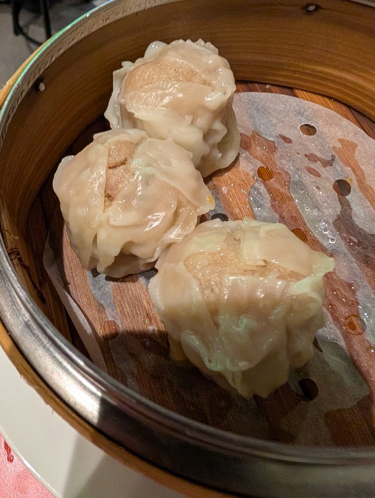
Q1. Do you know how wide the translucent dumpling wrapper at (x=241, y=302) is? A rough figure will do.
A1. Approximately 0.05 m

